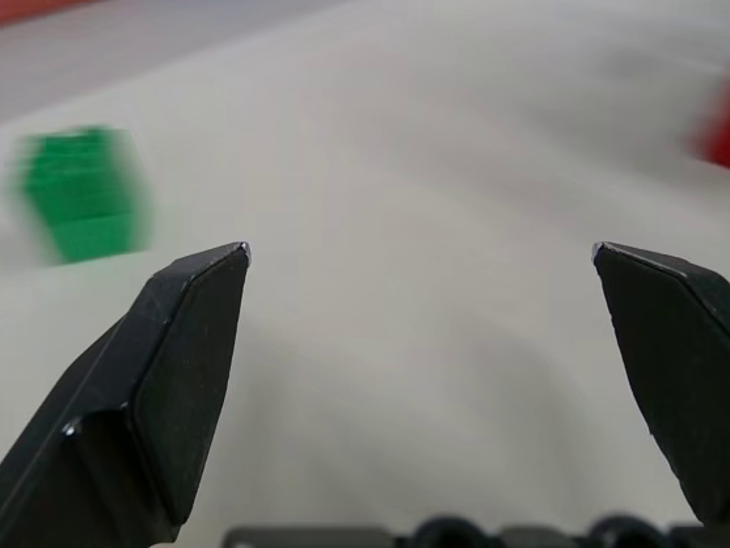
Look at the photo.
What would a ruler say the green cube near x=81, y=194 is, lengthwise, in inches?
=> 1.9 inches.
